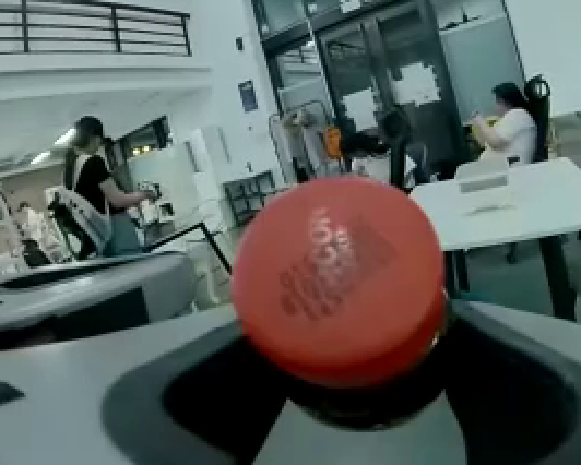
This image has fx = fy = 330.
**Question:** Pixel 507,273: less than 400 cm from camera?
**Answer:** Yes.

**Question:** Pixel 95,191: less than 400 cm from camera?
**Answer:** Yes.

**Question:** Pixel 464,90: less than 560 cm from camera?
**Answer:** Yes.

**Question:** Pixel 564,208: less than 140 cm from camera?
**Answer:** Yes.

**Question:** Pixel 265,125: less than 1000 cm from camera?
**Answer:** Yes.

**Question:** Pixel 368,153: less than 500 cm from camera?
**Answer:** Yes.

